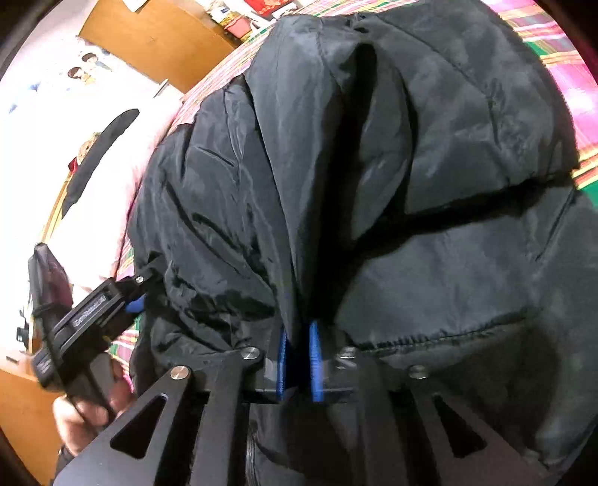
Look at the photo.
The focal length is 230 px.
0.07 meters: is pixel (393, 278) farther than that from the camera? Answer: yes
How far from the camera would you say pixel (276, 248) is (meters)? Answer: about 0.096 meters
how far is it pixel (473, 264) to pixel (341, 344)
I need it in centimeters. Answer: about 6.6 centimeters
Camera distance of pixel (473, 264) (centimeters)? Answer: about 7.6 centimeters
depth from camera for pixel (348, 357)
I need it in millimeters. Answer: about 75 millimeters
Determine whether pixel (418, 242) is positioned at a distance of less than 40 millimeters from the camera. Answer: no
